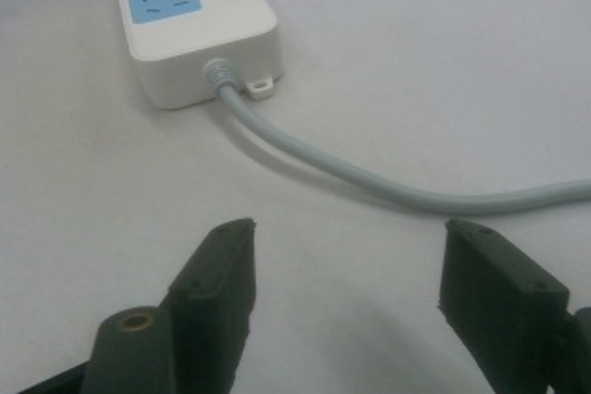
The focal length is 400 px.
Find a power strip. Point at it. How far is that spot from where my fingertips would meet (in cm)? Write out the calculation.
Where the fingertips would meet: at (345, 244), depth ≈ 11.2 cm
Power strip: at (183, 32), depth ≈ 18.7 cm
Ahead = object depth - fingertip depth = 18.7 - 11.2 = 7.5 cm
Right of the fingertips ≈ -7.0 cm
Down from the fingertips ≈ -9.5 cm
Total distance = sqrt(ahead^2 + right^2 + down^2) = sqrt(7.5^2 + (-7.0)^2 + (-9.5)^2) = 14.0 cm
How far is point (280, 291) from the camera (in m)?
0.14
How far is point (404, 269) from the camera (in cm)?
14.4
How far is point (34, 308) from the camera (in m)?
0.14
